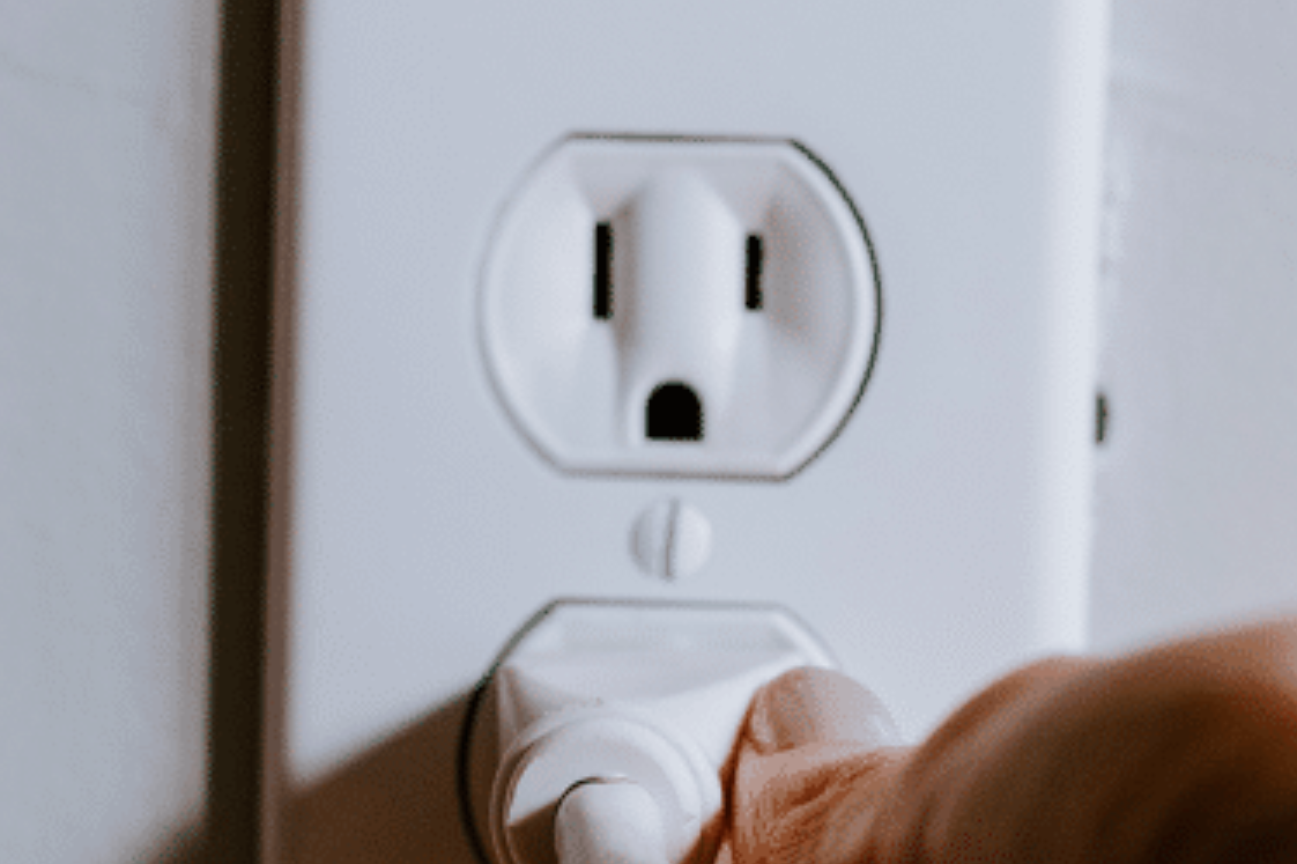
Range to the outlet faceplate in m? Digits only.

0.191

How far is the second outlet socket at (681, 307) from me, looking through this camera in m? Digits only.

0.189

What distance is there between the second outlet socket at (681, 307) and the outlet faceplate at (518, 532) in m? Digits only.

0.024

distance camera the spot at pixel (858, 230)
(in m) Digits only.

0.190

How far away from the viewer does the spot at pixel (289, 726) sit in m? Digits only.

0.190

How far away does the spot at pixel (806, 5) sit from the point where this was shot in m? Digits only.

0.189

